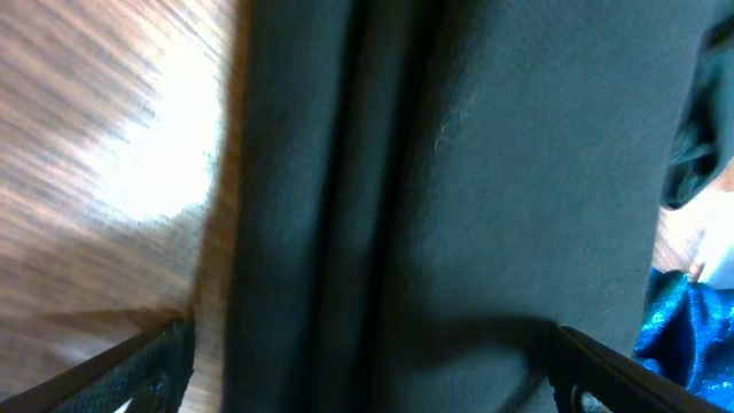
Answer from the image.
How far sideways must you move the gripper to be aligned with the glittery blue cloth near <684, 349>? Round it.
14 cm to the right.
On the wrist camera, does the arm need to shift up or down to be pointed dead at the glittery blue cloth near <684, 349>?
Down.
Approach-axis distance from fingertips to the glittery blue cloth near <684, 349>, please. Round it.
About 5 cm.
